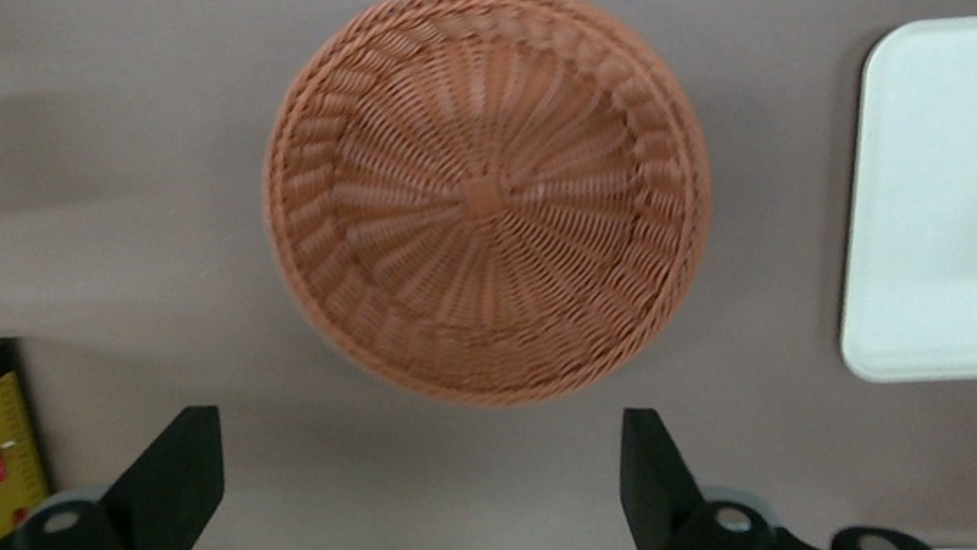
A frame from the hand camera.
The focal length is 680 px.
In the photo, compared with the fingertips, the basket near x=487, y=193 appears higher.
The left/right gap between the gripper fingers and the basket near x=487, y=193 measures 0.021 meters to the right.
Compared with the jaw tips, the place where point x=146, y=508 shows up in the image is lower.
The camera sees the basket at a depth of 0.485 meters.
